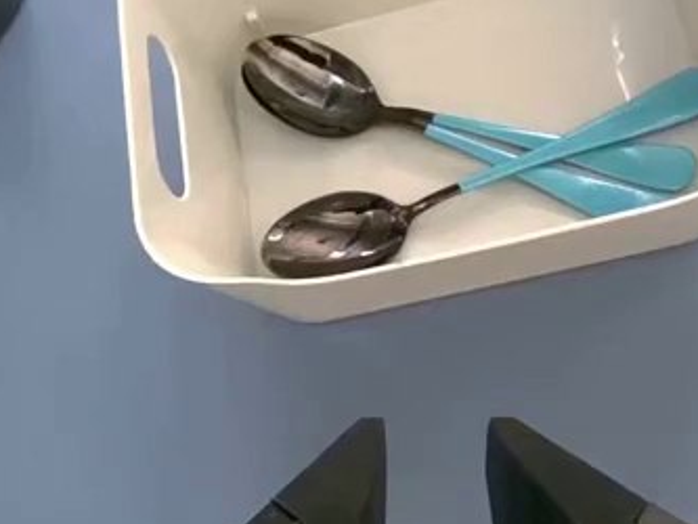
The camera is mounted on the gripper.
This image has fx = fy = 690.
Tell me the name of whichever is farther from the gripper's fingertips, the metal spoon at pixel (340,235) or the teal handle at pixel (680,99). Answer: teal handle
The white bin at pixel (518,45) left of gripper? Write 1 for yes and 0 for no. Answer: 0
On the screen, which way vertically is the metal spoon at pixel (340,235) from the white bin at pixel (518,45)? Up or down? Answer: down
